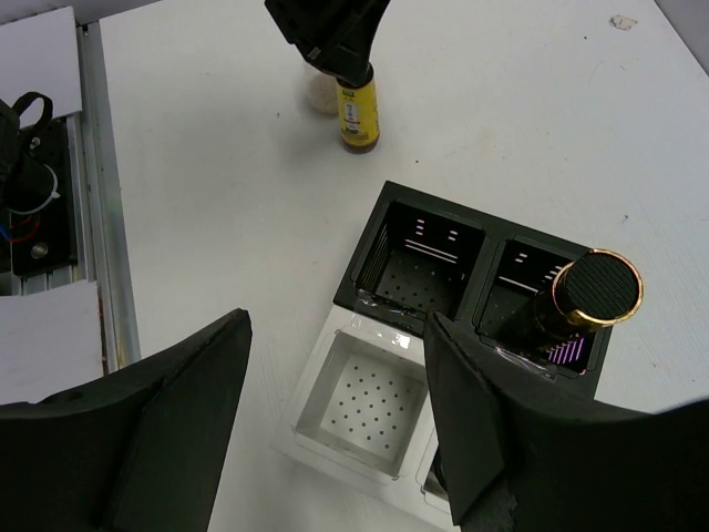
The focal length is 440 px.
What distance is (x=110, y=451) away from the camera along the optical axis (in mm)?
65

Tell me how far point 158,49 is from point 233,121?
17.1cm

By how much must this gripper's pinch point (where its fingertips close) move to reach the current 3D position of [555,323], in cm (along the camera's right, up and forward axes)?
(13.2, -1.5, 12.1)

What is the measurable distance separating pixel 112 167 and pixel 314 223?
0.27m

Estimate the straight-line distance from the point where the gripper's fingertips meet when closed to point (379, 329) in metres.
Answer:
0.16

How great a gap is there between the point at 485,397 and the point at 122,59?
68.2 centimetres

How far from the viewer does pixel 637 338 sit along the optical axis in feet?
1.36

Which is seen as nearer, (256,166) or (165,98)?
(256,166)

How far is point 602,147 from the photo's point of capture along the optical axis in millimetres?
481

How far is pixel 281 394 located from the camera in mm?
428

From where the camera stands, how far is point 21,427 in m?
0.05

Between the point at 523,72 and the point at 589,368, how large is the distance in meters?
0.39

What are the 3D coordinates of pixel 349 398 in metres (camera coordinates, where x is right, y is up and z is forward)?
(-0.005, -0.115, 0.398)

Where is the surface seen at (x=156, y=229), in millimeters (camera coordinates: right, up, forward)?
(-228, 49, 497)

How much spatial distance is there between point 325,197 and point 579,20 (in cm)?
39.5

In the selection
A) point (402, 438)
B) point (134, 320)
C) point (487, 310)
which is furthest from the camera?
point (134, 320)

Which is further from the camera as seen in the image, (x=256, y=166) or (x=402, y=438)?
(x=256, y=166)

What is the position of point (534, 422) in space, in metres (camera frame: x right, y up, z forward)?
(0.025, -0.021, 0.061)

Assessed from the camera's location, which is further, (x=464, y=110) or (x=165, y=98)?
(x=165, y=98)

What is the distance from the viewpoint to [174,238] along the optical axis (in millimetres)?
492

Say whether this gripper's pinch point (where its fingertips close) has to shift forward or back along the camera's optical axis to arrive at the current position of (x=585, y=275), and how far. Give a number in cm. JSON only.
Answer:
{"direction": "forward", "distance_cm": 9.2}

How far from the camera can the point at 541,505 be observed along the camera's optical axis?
64mm

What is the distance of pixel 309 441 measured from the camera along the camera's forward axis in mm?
289

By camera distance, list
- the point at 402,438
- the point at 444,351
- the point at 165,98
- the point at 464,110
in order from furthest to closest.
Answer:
the point at 165,98 > the point at 464,110 > the point at 402,438 > the point at 444,351

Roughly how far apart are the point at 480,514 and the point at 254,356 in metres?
0.38

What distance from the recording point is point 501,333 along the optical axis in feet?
1.28

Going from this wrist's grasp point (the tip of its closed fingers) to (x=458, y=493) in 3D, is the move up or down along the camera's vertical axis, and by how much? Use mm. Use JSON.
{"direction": "down", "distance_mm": 36}
